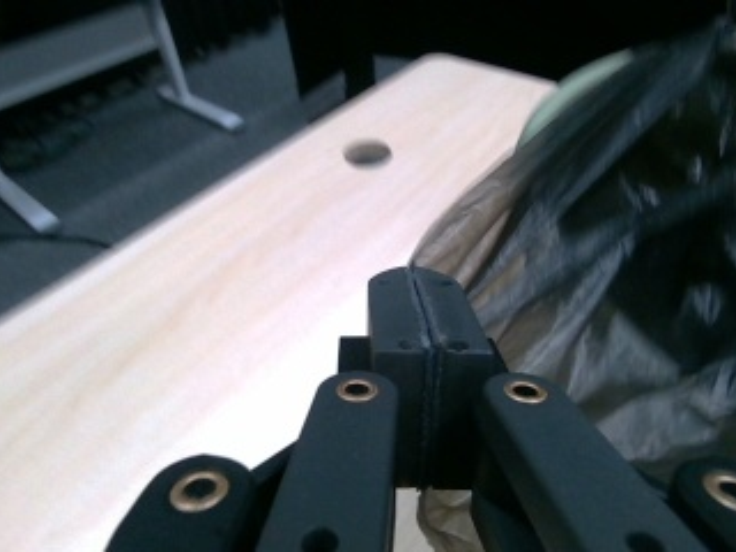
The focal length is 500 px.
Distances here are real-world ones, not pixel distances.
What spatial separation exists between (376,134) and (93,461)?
15.83 inches

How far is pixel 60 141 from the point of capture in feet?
6.234

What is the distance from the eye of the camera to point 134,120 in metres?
1.980

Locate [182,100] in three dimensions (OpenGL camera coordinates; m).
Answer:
(-0.742, 0.705, -1.990)

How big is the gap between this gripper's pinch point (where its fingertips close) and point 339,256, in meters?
0.302

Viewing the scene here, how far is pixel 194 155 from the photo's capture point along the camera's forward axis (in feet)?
5.811

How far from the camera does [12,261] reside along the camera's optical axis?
1.462 meters

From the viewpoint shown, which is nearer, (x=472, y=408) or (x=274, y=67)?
(x=472, y=408)

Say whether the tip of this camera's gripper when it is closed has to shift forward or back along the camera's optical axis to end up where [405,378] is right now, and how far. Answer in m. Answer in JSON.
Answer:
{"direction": "back", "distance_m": 0.031}

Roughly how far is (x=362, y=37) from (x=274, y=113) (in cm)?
51.2

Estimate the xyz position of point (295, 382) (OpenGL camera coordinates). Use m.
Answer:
(-0.048, -0.071, -0.330)

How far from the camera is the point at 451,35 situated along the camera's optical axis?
1603 millimetres

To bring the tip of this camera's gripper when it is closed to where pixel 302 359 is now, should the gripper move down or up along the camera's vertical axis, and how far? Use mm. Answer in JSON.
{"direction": "down", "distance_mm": 50}

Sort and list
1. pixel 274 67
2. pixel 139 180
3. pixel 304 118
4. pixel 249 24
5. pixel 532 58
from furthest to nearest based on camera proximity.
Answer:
pixel 249 24
pixel 274 67
pixel 304 118
pixel 139 180
pixel 532 58

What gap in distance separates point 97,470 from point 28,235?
1.554m

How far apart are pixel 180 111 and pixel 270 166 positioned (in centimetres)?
172.6

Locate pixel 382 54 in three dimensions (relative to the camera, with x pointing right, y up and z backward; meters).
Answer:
(0.054, 0.805, -1.806)

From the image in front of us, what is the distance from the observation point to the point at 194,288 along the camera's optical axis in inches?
15.55

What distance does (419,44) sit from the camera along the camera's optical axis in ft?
5.568

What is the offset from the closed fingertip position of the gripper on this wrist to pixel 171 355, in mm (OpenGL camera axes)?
(-148, -48, -237)

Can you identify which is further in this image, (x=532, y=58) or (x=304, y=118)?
(x=304, y=118)

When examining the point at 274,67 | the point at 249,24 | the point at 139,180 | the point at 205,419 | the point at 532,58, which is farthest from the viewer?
the point at 249,24

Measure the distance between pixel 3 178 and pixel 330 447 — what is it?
6.801 feet

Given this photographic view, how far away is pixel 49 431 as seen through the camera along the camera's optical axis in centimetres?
31.4

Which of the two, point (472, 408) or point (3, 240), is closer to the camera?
point (472, 408)

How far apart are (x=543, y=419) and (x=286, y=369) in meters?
0.286

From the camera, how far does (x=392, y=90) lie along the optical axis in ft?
2.011
